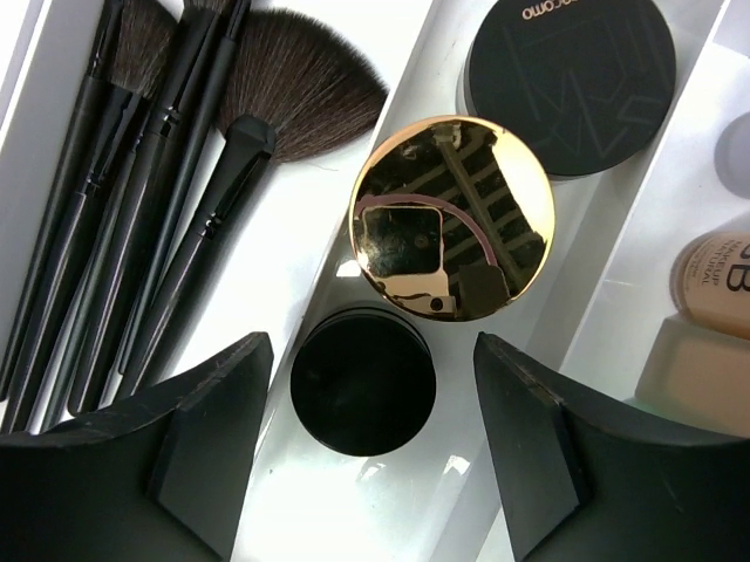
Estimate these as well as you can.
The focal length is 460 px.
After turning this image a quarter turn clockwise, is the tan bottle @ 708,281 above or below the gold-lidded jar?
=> below
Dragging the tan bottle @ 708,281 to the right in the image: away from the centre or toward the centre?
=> away from the centre
